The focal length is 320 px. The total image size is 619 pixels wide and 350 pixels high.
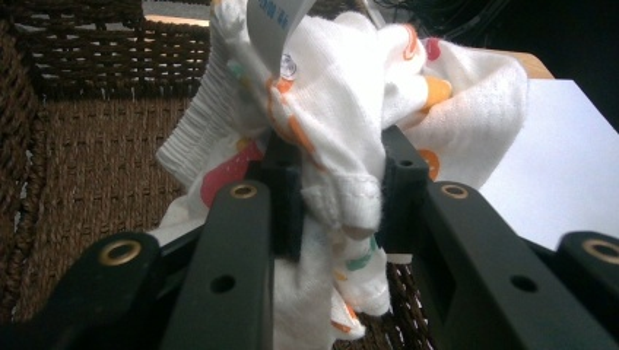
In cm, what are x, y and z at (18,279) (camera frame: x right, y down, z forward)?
(-18.0, 6.4, 19.5)

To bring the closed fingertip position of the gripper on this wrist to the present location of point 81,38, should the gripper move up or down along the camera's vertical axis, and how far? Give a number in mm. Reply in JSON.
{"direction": "up", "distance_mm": 99}

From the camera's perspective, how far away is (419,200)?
0.081 metres

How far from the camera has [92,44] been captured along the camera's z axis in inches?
9.65

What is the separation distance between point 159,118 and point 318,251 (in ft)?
0.817

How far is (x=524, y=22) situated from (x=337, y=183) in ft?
5.449

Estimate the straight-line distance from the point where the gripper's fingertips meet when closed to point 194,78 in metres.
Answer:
0.247

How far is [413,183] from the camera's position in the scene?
0.260 ft

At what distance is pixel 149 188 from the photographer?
249 millimetres

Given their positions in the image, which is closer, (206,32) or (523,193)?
(206,32)

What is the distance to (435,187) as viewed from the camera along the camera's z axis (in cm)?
7.8

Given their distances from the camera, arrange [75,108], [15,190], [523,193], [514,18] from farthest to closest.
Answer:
[514,18]
[523,193]
[75,108]
[15,190]

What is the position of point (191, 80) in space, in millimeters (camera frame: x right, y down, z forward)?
(-114, -92, 307)

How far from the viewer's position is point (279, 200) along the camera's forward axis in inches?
3.22

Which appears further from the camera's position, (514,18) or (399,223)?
(514,18)

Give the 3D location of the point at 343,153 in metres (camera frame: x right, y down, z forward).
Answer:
(0.009, -0.005, 0.080)

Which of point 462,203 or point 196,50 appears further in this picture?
point 196,50

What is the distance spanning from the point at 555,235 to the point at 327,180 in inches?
17.39

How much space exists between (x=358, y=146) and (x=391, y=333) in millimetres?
224

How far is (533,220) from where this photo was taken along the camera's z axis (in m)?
0.393

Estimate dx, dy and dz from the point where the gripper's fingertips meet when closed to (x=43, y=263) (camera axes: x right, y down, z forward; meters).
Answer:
(-0.178, 0.062, 0.096)

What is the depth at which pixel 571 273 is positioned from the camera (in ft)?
0.197

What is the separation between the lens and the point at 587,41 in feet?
3.583

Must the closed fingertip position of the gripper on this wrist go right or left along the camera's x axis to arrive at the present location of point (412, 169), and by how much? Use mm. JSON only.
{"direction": "right", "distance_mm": 21}

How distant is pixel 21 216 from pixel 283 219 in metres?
0.226

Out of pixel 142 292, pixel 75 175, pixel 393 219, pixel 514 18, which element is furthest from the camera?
pixel 514 18

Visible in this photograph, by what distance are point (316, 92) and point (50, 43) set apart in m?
0.257
